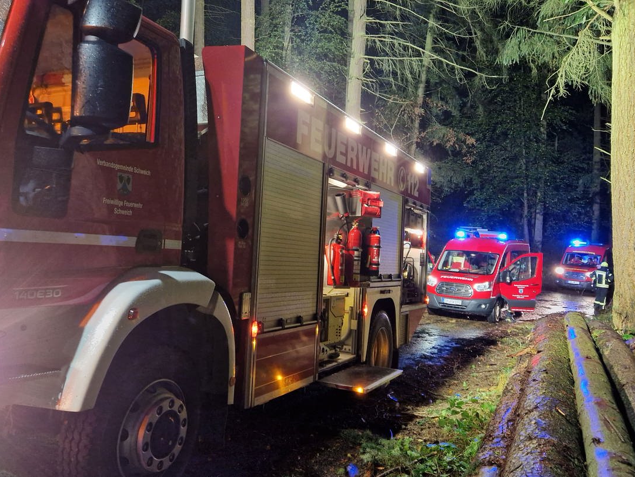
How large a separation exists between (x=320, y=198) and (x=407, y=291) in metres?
3.86

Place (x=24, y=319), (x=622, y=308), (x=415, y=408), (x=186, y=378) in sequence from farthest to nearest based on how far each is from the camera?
1. (x=622, y=308)
2. (x=415, y=408)
3. (x=186, y=378)
4. (x=24, y=319)

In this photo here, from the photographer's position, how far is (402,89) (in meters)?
22.3

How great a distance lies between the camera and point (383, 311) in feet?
23.3

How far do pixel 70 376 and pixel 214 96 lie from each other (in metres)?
2.19

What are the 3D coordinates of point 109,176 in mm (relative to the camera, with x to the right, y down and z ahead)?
(-1161, -342, 2974)

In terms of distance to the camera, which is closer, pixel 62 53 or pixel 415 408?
pixel 62 53

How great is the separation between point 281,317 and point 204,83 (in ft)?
6.26

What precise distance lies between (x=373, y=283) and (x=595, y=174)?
26464 millimetres

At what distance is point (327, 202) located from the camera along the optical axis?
534cm

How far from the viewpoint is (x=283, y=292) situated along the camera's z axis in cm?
444

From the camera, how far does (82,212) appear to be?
9.23 ft

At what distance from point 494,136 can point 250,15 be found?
17974mm

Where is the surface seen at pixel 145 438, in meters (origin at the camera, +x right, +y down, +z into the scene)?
(-0.98, 1.13, 3.04)

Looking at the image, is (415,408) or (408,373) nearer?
(415,408)

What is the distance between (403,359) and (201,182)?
5.93 meters

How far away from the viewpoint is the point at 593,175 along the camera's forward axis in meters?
28.9

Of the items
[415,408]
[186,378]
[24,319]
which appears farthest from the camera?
[415,408]

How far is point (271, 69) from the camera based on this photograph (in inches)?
163

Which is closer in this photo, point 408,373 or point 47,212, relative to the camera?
point 47,212

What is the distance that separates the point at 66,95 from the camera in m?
2.69

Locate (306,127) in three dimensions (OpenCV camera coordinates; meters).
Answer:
(-0.10, -0.98, 4.79)

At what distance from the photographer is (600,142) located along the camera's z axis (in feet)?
97.2
